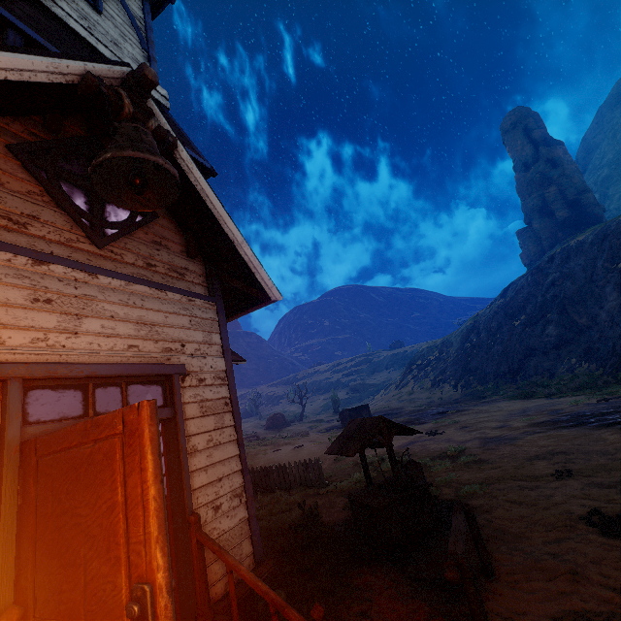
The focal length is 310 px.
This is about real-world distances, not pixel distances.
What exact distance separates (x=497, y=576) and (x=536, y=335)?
3284cm

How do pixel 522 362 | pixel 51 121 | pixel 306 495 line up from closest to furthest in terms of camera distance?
pixel 51 121 → pixel 306 495 → pixel 522 362

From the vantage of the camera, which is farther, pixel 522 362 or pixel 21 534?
pixel 522 362

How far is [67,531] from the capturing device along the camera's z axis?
7.08 ft

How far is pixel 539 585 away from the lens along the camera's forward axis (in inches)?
159

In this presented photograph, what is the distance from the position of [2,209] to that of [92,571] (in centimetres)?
344

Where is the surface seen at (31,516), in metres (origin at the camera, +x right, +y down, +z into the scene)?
(-2.15, 1.59, 2.39)

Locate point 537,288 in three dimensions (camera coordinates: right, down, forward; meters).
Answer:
(26.63, -2.57, 36.50)

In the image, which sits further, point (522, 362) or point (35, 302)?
point (522, 362)

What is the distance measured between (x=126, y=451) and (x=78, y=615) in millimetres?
1067

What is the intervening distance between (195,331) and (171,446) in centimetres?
167

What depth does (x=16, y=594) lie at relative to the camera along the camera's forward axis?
2.33 meters

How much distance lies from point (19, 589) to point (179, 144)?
5.18m

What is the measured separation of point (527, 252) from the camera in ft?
171

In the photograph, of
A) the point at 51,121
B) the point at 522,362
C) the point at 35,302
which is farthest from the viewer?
the point at 522,362

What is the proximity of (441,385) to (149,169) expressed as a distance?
3943 cm

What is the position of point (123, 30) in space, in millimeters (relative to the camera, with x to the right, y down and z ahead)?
(-3936, -5899, 6543)

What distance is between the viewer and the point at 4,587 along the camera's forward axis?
7.29 feet

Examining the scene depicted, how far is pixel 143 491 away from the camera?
1877mm

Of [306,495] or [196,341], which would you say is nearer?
[196,341]

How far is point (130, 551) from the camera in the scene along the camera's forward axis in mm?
1848

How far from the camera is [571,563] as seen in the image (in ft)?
14.2

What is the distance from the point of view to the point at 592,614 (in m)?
3.44
